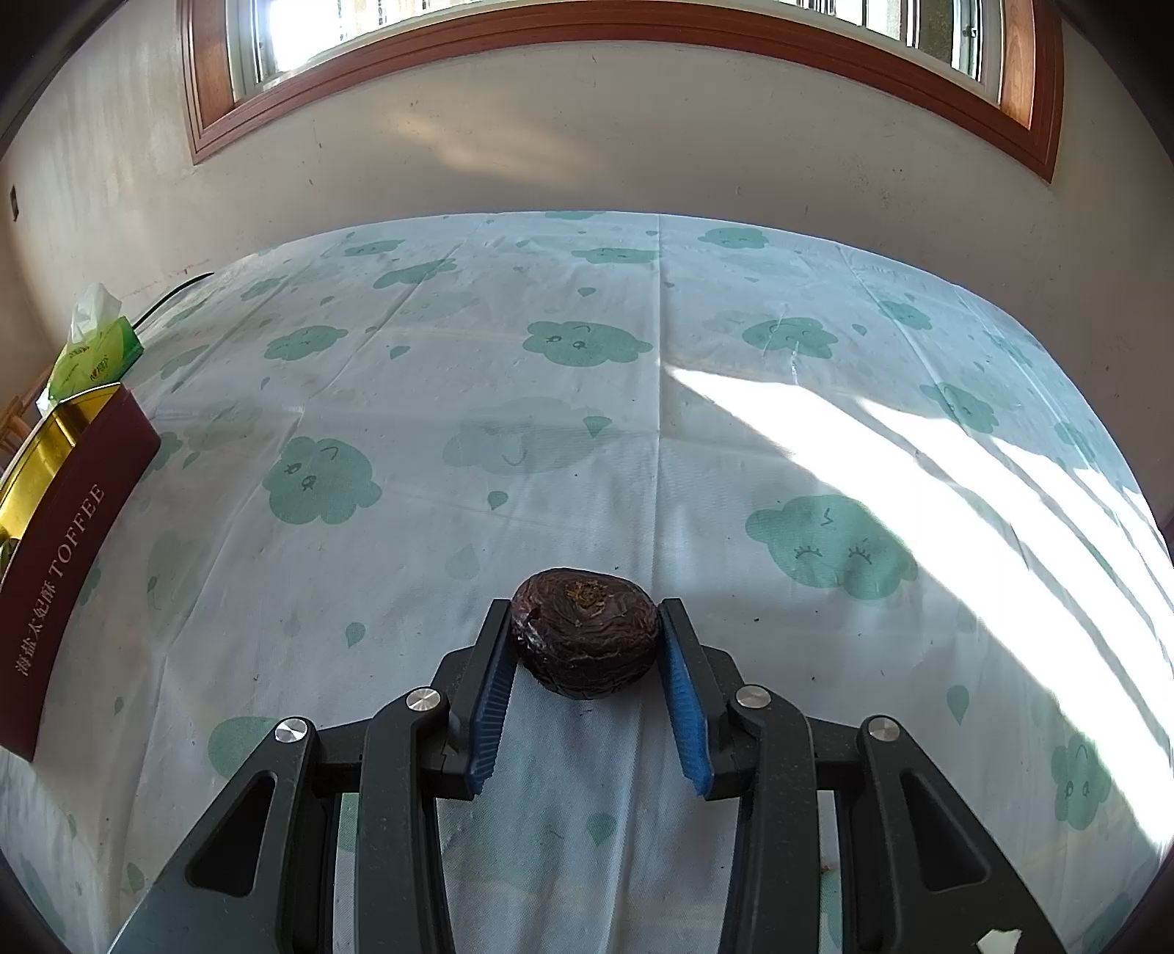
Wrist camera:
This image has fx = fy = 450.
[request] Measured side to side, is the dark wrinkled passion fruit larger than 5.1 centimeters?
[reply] No.
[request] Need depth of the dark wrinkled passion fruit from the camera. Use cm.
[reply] Approximately 9.9 centimeters.
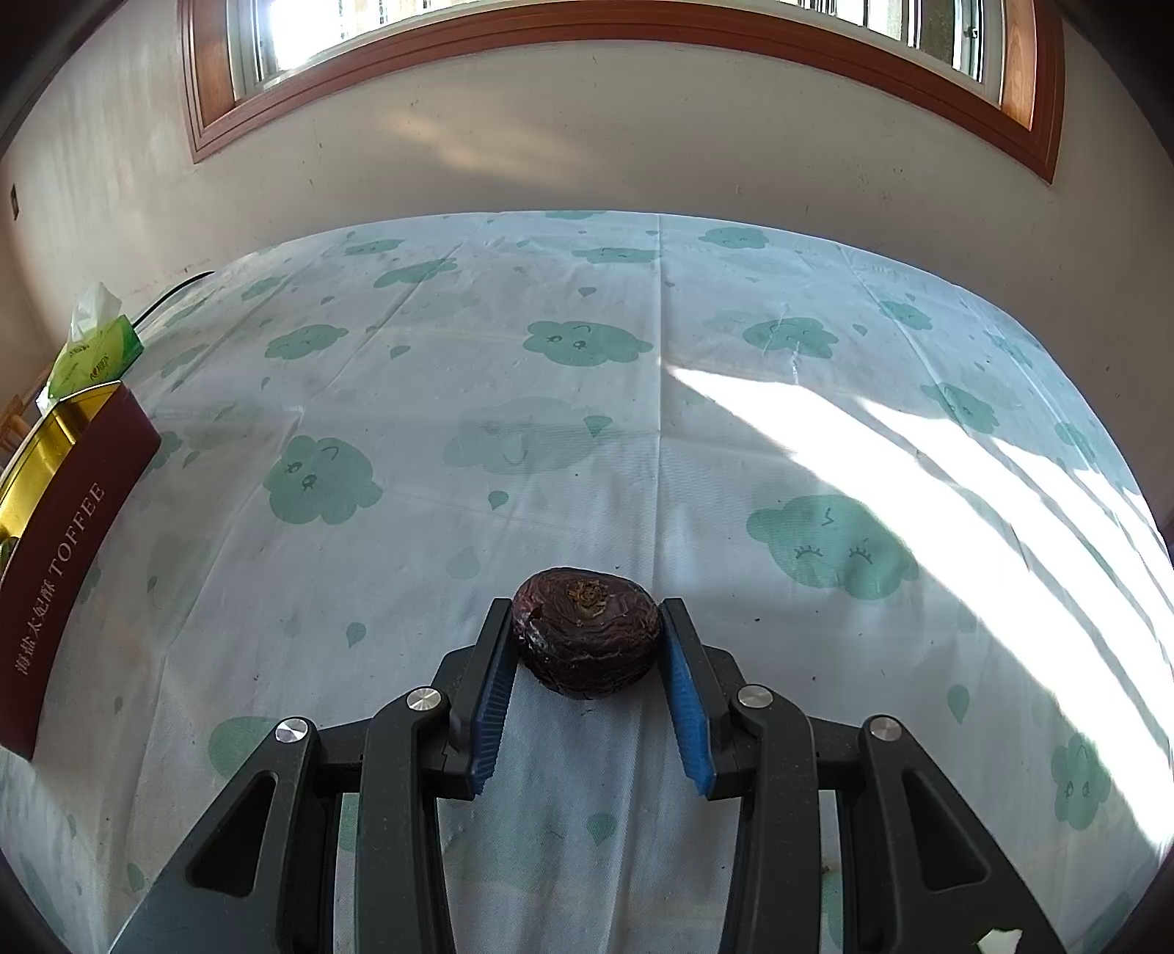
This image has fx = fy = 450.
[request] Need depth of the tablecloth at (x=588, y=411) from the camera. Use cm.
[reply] Approximately 18.7 centimeters.
